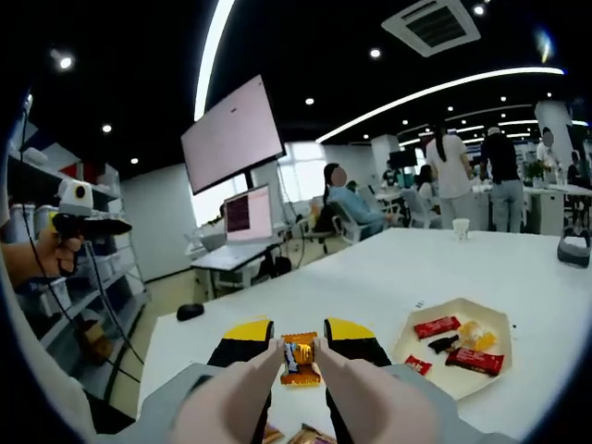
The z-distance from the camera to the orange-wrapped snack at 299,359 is 4in.
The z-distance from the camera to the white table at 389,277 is 20in.
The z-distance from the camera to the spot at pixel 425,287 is 16in.
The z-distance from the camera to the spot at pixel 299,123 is 170in.
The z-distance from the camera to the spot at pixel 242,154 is 27in.
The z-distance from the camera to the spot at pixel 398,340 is 9in.
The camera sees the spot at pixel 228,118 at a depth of 26in.
